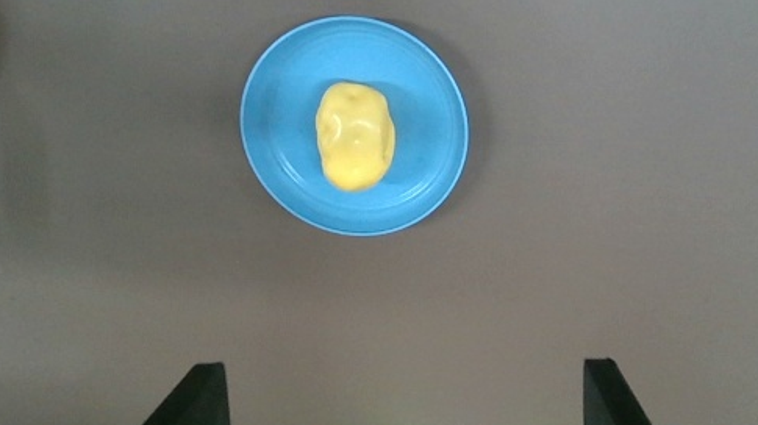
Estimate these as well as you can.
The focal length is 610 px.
To aim at the yellow potato, must I shift up or down in what my camera sees?
A) up
B) down
A)
Estimate the left/right move needed to align the gripper with the yellow potato.
A) right: 2.4 inches
B) left: 2.4 inches
B)
how far left right up down to get on the plate at (x=343, y=47)
A) left: 2.9 inches, up: 4.2 inches
B) right: 2.9 inches, down: 4.2 inches
C) left: 2.9 inches, down: 4.2 inches
D) right: 2.9 inches, up: 4.2 inches
A)
